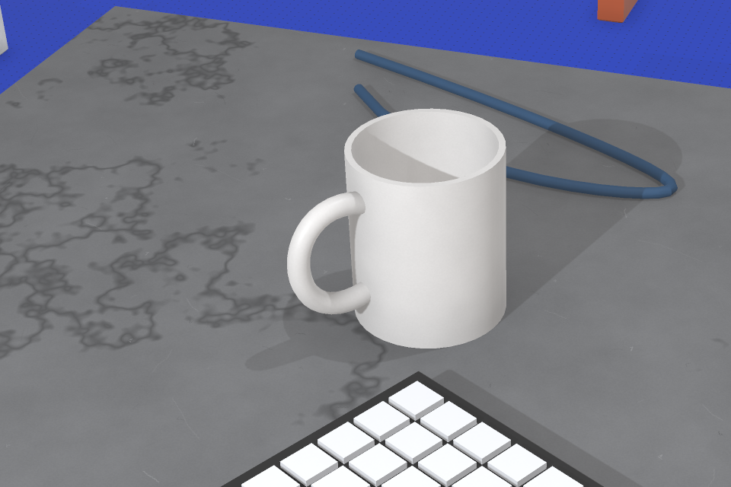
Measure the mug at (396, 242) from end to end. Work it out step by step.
True size ≈ 10.5 cm
Endpoints: (396, 112), (396, 344)
Size in the image = 344 − 112 = 232 px
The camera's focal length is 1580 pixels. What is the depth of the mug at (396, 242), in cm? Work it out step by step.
Distance = focal length × true size ÷ size in the image = 1580 × 10.5 ÷ 232 = 71.5 cm
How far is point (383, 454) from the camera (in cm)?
61.5
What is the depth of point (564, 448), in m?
0.64
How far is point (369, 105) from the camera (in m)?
0.89
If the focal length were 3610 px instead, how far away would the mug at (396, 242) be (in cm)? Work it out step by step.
Distance = focal length × true size ÷ size in the image = 3610 × 10.5 ÷ 232 = 163.4 cm
